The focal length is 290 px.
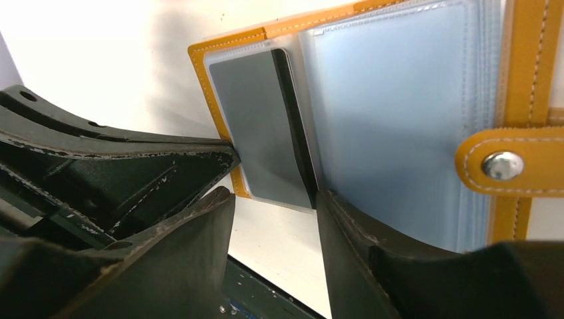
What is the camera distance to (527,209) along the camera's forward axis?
102 millimetres

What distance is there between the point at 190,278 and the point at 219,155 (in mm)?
93

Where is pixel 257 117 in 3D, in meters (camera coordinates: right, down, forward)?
(-0.012, -0.023, 0.159)

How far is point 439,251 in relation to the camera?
0.228 feet

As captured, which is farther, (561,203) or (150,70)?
(150,70)

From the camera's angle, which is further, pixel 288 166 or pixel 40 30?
pixel 40 30

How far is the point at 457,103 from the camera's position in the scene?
99mm

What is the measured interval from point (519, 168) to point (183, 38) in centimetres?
18.1

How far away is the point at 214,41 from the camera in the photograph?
16.0cm

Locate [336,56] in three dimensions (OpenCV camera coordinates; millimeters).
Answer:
(23, -42, 117)

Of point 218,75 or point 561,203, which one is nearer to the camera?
point 561,203

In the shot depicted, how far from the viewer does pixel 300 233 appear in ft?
0.614

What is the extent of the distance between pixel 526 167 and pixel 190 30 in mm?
176

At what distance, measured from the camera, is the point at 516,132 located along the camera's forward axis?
0.085 meters

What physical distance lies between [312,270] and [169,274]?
0.462 feet

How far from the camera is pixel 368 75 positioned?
0.112 meters

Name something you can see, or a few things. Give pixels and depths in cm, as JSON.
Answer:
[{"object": "grey card", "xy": [259, 126], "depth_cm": 16.1}]

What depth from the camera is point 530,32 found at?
8.3 cm
